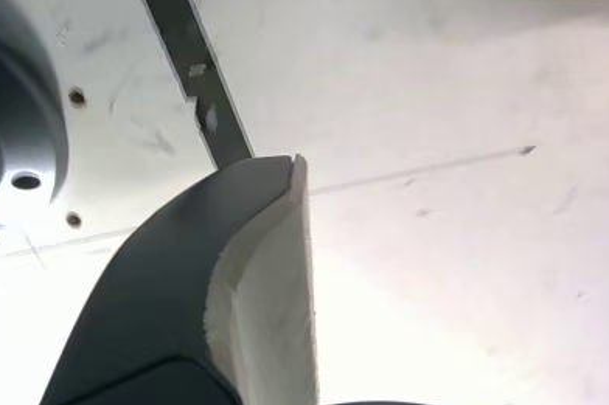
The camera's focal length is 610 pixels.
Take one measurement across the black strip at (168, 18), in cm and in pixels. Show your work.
Real span: about 1.9 cm
Opposite edges: (155, 24), (194, 8)
Span in the image = sqrt((194 - 155)^2 + (24 - 8)^2) = 42 px
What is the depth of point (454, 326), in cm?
30.8
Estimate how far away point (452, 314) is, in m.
0.304
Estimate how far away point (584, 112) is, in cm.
24.3
